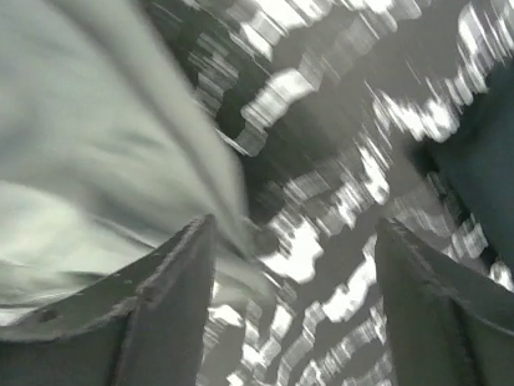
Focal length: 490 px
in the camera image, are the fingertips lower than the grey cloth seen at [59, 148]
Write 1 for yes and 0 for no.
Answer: 1.
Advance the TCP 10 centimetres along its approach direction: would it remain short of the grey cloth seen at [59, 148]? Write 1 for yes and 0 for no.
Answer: 0
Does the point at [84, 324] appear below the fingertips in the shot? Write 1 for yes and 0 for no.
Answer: 1.
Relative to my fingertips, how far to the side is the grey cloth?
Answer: Left 12.2 centimetres.
